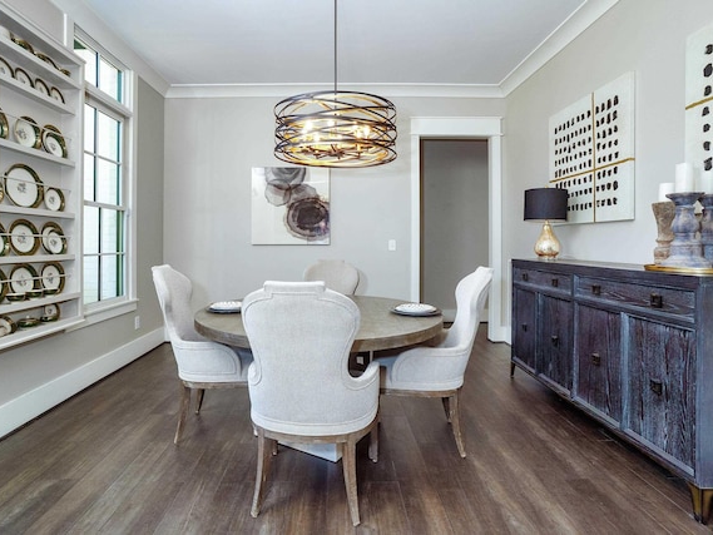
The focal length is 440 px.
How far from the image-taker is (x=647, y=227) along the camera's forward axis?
8.65 feet

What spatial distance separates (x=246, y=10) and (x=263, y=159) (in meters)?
1.65

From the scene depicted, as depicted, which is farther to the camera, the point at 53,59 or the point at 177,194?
the point at 177,194

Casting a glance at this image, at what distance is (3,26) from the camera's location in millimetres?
2279

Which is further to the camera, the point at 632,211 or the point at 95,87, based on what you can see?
the point at 95,87

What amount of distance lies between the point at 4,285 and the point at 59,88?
134cm

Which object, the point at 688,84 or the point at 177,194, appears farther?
the point at 177,194

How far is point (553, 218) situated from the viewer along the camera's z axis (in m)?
3.18

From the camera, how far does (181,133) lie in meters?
4.52

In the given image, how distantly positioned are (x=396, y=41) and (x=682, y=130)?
2.12m

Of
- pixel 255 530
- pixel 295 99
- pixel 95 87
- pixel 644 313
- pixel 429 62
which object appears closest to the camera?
pixel 255 530

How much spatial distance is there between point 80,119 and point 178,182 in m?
1.70

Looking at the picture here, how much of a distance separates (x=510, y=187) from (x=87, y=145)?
12.7ft

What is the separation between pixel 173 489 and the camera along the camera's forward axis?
188cm

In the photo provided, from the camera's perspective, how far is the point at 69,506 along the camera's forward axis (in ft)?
5.72

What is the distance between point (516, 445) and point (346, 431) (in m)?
1.17

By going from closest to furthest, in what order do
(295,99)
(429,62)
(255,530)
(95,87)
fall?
1. (255,530)
2. (295,99)
3. (95,87)
4. (429,62)

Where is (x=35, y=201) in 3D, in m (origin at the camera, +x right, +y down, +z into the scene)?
(-1.90, -0.39, 2.55)

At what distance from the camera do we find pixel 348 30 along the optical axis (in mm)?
3333

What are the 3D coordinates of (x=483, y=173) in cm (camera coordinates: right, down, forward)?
(175, -131, 613)

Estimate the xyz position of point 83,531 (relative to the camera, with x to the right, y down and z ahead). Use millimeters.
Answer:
(-1010, 977, 1591)

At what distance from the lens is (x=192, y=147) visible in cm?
452

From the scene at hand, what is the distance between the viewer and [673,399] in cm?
183
